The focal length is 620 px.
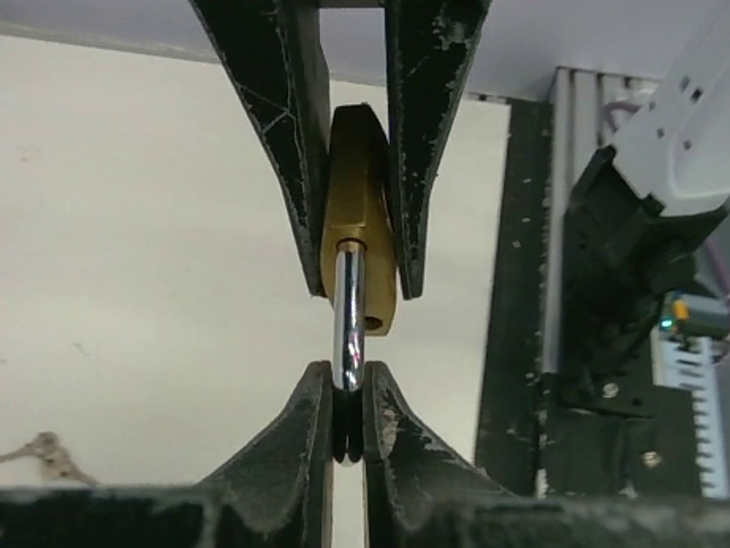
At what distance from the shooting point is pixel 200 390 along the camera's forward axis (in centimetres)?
45.5

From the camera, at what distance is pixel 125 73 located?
673mm

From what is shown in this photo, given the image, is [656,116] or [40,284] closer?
[656,116]

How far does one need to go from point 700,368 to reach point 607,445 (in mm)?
108

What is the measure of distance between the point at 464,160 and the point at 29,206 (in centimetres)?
40.9

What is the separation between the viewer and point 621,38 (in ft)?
2.152

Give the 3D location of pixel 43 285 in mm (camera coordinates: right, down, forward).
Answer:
(-268, 10, 508)

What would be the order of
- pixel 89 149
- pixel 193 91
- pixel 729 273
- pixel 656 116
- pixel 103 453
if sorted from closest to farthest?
pixel 656 116
pixel 103 453
pixel 729 273
pixel 89 149
pixel 193 91

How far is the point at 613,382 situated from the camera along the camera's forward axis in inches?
17.87

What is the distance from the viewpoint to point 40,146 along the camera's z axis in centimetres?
60.5

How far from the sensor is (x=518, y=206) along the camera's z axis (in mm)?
583

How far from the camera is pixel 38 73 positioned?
672 millimetres

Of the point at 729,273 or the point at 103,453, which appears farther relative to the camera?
the point at 729,273

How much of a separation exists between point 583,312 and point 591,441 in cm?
9.9

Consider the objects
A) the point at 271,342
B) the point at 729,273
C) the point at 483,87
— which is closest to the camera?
the point at 271,342

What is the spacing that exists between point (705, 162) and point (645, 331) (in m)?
0.172

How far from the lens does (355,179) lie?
0.142 meters

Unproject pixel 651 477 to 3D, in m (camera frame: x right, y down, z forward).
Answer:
(0.196, 0.140, 0.419)

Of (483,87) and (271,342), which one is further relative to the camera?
(483,87)

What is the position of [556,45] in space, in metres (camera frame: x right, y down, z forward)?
(0.207, -0.247, 0.676)

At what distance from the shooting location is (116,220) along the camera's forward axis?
550mm

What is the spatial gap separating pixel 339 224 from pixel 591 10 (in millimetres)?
609

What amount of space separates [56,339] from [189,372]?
113mm
